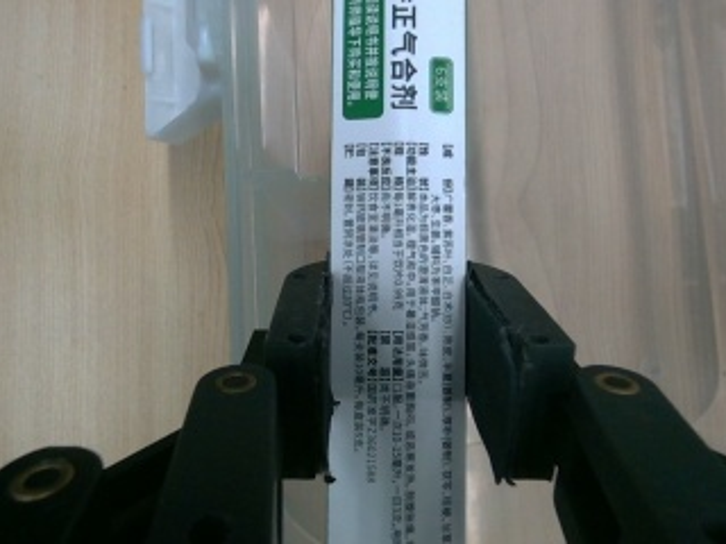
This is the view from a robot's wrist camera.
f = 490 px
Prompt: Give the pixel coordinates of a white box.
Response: <395, 171>

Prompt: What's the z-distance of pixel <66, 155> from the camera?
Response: 21.8cm

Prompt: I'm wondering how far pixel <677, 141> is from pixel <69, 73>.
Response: 27.5cm

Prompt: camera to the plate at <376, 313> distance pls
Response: I can't spot any plate.

